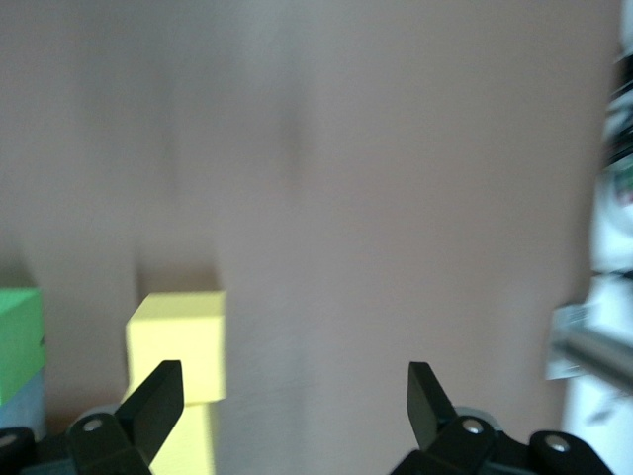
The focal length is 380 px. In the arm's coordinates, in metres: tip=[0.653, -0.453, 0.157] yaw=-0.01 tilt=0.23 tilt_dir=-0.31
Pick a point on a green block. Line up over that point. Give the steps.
Green block: at (23, 356)
Going straight down, the gripper lands at: (265, 286)
Offset right in the picture ≈ -0.172 m
Offset up in the picture ≈ -0.030 m
Picture right, in the arm's axes = (cos(yaw), sin(yaw)) = (cos(-0.01), sin(-0.01)) = (1.000, -0.010)
Picture up, in the arm's axes = (-sin(yaw), cos(yaw)) = (0.010, 1.000)
Move = offset right * picture right + offset up * picture up = -0.172 * (1.000, -0.010) + (-0.030) * (0.010, 1.000) = (-0.172, -0.028) m
Target = tip + move = (0.653, -0.453) + (-0.172, -0.028) = (0.481, -0.481) m
Distance to move = sqrt((-0.172)^2 + (-0.028)^2) = 0.174 m
Lined up to begin with (within 0.02 m)? 0.174 >= 0.02, so no
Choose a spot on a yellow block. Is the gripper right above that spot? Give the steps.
Yellow block: at (174, 326)
Going straight down, the gripper lands at: (265, 286)
Offset right in the picture ≈ -0.063 m
Offset up in the picture ≈ -0.002 m
Picture right, in the arm's axes = (cos(yaw), sin(yaw)) = (cos(-0.01), sin(-0.01)) = (1.000, -0.010)
Picture up, in the arm's axes = (-sin(yaw), cos(yaw)) = (0.010, 1.000)
Move = offset right * picture right + offset up * picture up = -0.063 * (1.000, -0.010) + (-0.002) * (0.010, 1.000) = (-0.063, -0.001) m
Target = tip + move = (0.653, -0.453) + (-0.063, -0.001) = (0.590, -0.454) m
Distance to move = sqrt((-0.063)^2 + (-0.001)^2) = 0.063 m
Lined up (within 0.02 m)? 0.063 >= 0.02, so no
